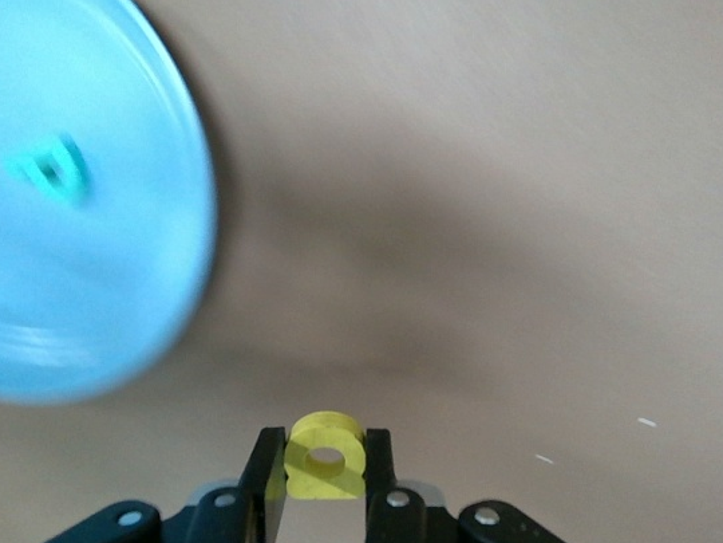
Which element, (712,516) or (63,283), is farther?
(712,516)

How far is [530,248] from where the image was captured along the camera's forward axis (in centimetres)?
22.3

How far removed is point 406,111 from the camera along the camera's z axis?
0.683ft

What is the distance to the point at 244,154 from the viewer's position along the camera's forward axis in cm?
21.8

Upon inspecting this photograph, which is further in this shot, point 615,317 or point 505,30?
point 615,317

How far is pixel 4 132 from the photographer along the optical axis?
21.6 cm

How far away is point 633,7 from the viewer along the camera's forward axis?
0.190m

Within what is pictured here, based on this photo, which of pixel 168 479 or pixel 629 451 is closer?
pixel 629 451

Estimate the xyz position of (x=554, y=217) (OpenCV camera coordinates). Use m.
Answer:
(0.081, -0.023, 0.218)

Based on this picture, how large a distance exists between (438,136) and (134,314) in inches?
6.04

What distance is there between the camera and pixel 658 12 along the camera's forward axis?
19.0 cm

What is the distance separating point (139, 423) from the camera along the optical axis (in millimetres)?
267

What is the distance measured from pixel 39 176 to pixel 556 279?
0.739ft

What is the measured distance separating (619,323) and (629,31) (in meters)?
0.120

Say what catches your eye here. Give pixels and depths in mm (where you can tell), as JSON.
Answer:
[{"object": "teal letter", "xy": [54, 166], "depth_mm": 216}, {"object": "yellow letter", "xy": [324, 457]}]

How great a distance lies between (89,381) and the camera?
0.230 m

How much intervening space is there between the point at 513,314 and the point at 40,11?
0.753 ft

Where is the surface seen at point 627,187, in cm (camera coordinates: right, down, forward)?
(10.9, -3.5, 21.1)
